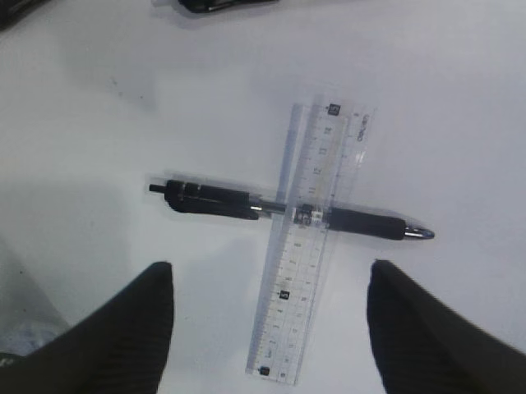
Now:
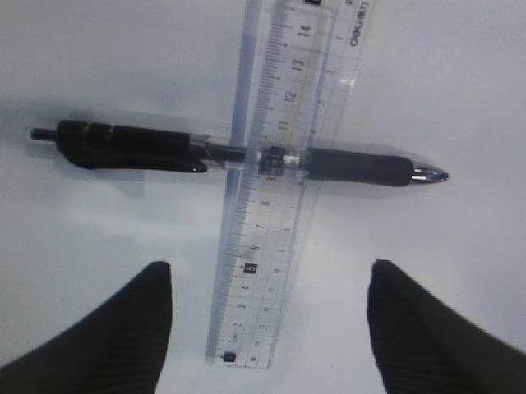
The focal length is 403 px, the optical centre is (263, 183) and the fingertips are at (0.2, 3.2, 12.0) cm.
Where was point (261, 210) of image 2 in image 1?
[294, 250]
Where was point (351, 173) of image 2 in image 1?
[359, 227]
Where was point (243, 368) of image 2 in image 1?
[275, 382]
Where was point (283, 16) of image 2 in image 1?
[314, 121]
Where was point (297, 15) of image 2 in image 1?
[323, 121]
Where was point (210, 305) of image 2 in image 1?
[253, 324]
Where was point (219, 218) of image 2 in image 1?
[264, 256]
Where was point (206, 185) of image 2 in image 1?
[257, 230]
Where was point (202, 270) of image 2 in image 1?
[249, 294]
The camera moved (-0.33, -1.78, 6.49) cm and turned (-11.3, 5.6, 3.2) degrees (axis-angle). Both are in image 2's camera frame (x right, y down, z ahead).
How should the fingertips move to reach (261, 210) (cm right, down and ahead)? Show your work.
In image 1: (294, 250)
Lens distortion: small
Without the rotation = (294, 250) rotated by (11.3, -5.6, -3.2) degrees = (256, 169)
Parallax in y = 169 - 210 = -41 px
Pixels from centre = 169 - 183 = -14 px
Depth = (focal length * move down - pixels from centre * move ahead) / parallax = (403 * (-1.78) - (-14) * 6.49) / (-41) = (-717.34 - (-90.86)) / (-41) = -626.48 / (-41) = 15.3 cm
Right of the camera = (x - centre x) * depth / focal length = (261 - 263) * 15.3 / 403 = -0.1 cm
Down from the camera = (y - centre y) * depth / focal length = (210 - 183) * 15.3 / 403 = 1.0 cm
From the fingertips = (right, down, depth) - fingertips = (-0.1, 1.0, 15.3) - (0.2, 3.2, 12.0) = (-0.3, -2.2, 3.3) cm
Between the fingers? no
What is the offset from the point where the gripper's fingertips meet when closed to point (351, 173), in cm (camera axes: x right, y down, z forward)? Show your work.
In image 1: (359, 227)
Lens distortion: small
Without the rotation = (359, 227) rotated by (11.3, -5.6, -3.2) degrees = (318, 143)
Parallax in x = 318 - 351 = -33 px
Pixels from centre = 318 - 263 = 55 px
Depth = (focal length * move right - pixels from centre * move ahead) / parallax = (403 * (-0.33) - 55 * 6.49) / (-33) = (-132.99 - 356.95) / (-33) = -489.94 / (-33) = 14.8 cm
Right of the camera = (x - centre x) * depth / focal length = (351 - 263) * 14.8 / 403 = 3.2 cm
Down from the camera = (y - centre y) * depth / focal length = (173 - 183) * 14.8 / 403 = -0.4 cm
From the fingertips = (right, down, depth) - fingertips = (3.2, -0.4, 14.8) - (0.2, 3.2, 12.0) = (3.0, -3.6, 2.8) cm
Between the fingers? no
